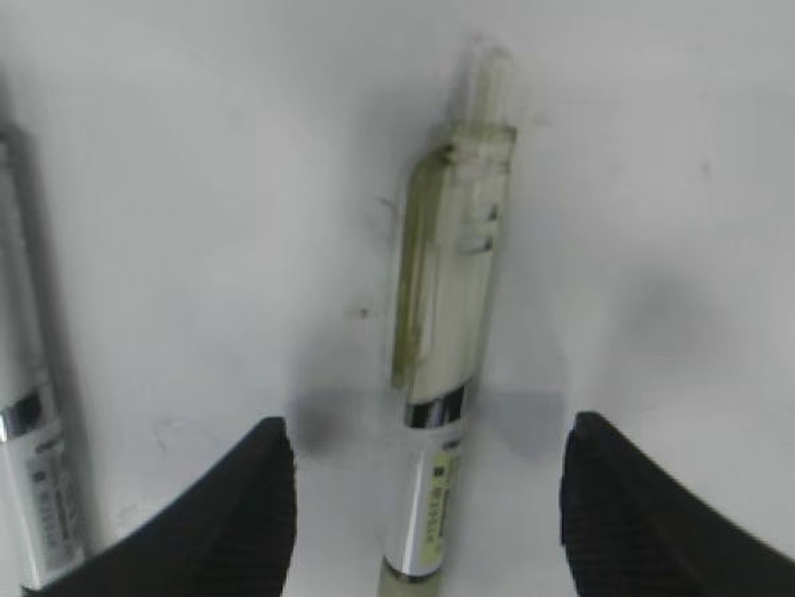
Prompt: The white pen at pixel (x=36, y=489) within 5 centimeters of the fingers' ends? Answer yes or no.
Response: no

